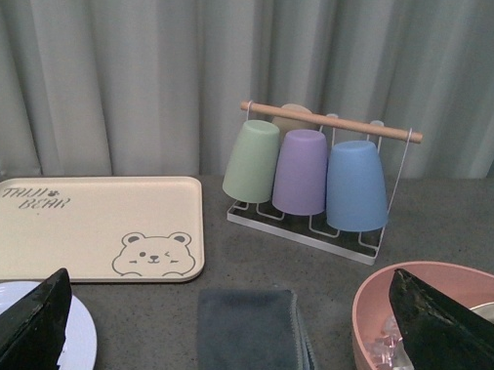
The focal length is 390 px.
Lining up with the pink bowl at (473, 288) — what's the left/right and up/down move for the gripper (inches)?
Go 11.1in right and 8.4in down.

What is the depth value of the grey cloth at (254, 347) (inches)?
Its depth is about 16.6in.

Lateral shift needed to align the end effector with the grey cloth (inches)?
My estimate is 2.4in right.

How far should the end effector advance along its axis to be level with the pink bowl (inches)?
Roughly 8.5in ahead of the tips.

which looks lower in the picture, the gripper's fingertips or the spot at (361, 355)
The spot at (361, 355) is lower in the picture.

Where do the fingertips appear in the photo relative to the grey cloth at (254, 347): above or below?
In the photo, the fingertips are above the grey cloth at (254, 347).

